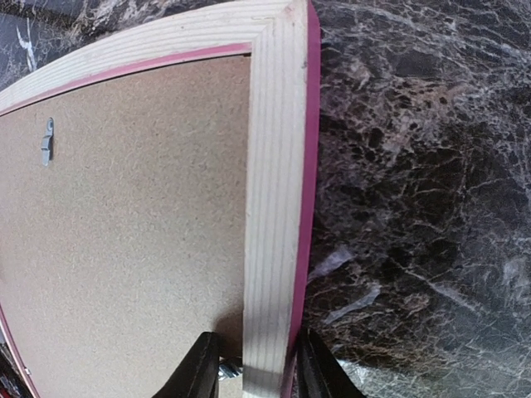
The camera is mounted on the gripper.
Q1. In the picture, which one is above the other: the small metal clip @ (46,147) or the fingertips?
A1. the small metal clip @ (46,147)

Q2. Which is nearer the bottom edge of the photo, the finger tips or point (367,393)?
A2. point (367,393)

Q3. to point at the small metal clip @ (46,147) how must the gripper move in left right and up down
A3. 10.7 cm to the left; 6.2 cm up

